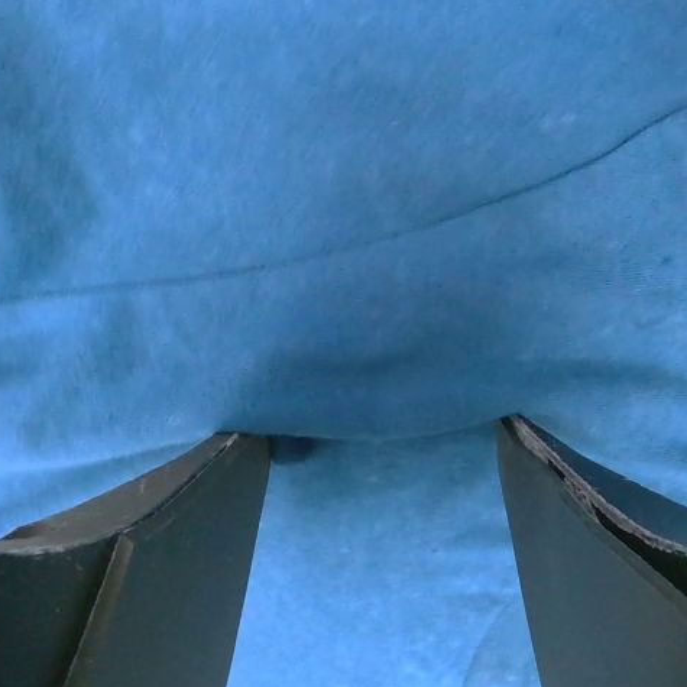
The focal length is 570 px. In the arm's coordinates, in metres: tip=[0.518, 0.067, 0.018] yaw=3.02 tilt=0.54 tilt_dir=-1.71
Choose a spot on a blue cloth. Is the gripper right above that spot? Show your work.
Blue cloth: pixel (372, 223)
Where the gripper would land: (380, 423)
Offset right in the picture ≈ -0.001 m
Offset up in the picture ≈ 0.053 m
Picture right, in the arm's axes = (cos(yaw), sin(yaw)) = (cos(3.02), sin(3.02)) = (-0.993, 0.121)
Picture up, in the arm's axes = (-sin(yaw), cos(yaw)) = (-0.121, -0.993)
Move = offset right × picture right + offset up × picture up = -0.001 × (-0.993, 0.121) + 0.053 × (-0.121, -0.993) = (-0.005, -0.053) m
Goal = tip + move = (0.518, 0.067) + (-0.005, -0.053) = (0.513, 0.014) m
Distance to move = √((-0.005)² + (-0.053)²) = 0.053 m
Lined up (within 0.02 m)? 0.053 ≥ 0.02, so no
